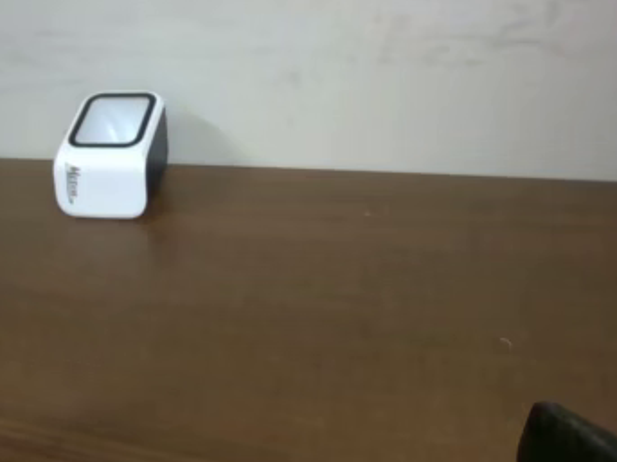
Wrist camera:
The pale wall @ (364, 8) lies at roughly 55.6 centimetres from the camera.
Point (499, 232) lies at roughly 52.4 centimetres from the camera.
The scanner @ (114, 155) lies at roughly 51.0 centimetres from the camera.
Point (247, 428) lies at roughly 32.1 centimetres from the camera.
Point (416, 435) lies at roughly 32.3 centimetres from the camera.
